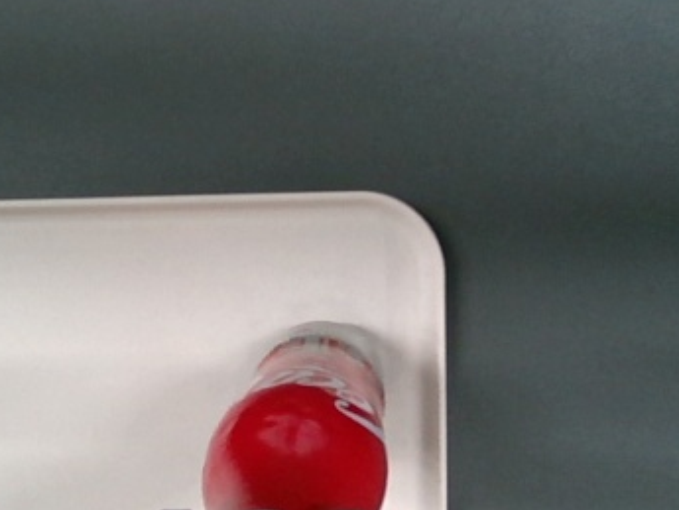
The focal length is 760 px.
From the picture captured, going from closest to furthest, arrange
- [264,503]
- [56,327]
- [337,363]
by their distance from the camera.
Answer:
[264,503], [337,363], [56,327]

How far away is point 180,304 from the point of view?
327 mm

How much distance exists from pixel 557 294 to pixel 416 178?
7.9 centimetres

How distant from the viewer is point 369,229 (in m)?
0.328

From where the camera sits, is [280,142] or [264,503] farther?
[280,142]

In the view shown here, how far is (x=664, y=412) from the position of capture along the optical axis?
0.329 meters

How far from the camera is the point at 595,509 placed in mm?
328

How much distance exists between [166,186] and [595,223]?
0.185 meters

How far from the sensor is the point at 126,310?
327 mm

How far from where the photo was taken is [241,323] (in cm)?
32.7

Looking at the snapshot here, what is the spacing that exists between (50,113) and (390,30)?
152 mm

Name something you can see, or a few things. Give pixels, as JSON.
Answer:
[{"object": "coke bottle", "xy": [294, 501]}]

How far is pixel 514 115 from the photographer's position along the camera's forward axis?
1.087ft

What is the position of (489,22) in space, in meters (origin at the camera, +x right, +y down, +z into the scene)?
(0.063, -0.099, 0.332)

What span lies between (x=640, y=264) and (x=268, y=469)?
0.720 ft

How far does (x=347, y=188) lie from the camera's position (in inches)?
12.99

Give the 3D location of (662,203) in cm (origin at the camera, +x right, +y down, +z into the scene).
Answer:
(13.7, -2.1, 33.1)
